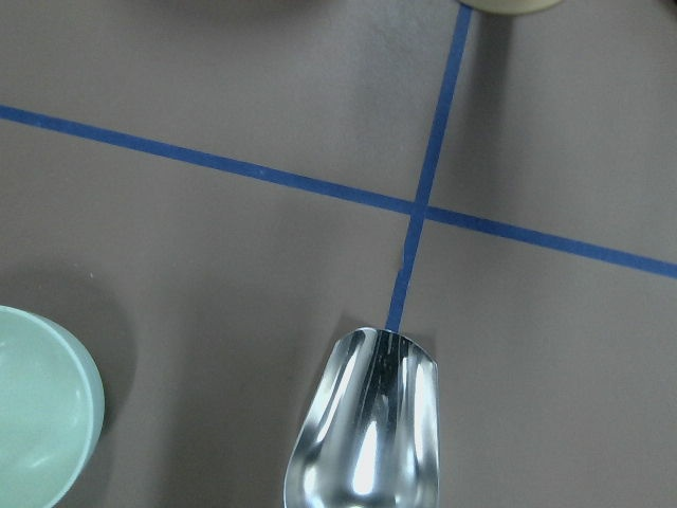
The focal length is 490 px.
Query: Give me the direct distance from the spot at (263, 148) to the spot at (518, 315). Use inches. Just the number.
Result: 8.7
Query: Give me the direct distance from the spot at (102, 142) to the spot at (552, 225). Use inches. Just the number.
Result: 13.2
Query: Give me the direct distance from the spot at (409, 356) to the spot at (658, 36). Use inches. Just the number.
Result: 11.9
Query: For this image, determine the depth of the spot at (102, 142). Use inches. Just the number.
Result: 14.2
